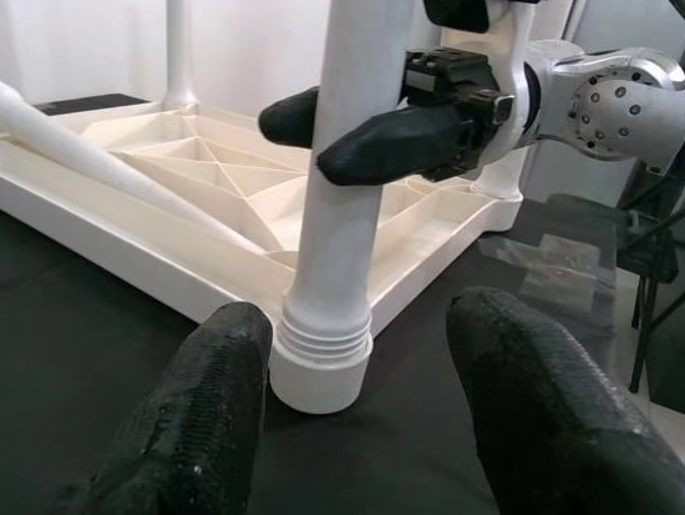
Tell me the distance from the viewpoint to the point at (574, 220). [inches] A rough figure will do.
around 24 inches
Tell me the distance from the viewpoint to the held leg at pixel (341, 231). [inches] A rough figure will do.
around 10 inches
Tell me the distance from the viewpoint to the point at (138, 146). [inches] A rough figure will do.
around 25 inches
Tell me the distance from the viewpoint to the point at (3, 452). [inches] A rough figure will do.
around 10 inches
Tell me the distance from the viewpoint to the point at (85, 329). [inches] A rough figure will do.
around 13 inches
Tell me the distance from the viewpoint to the point at (311, 180). [inches] A rough figure will do.
around 9 inches
How far away from the viewer does the point at (481, 264) sit? [inches] A rough figure will do.
around 19 inches
What is the Euclidean distance between the point at (3, 452) and the held leg at pixel (341, 231)? [inches] A rough figure will do.
around 8 inches
